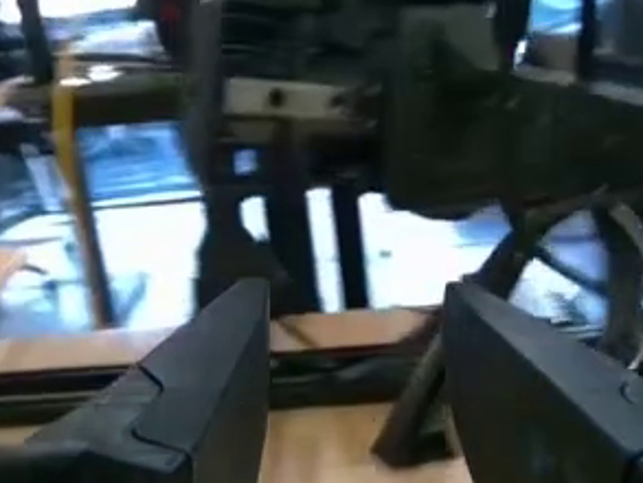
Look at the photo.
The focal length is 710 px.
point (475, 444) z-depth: 4 inches
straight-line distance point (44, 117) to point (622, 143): 37 inches
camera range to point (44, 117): 39 inches
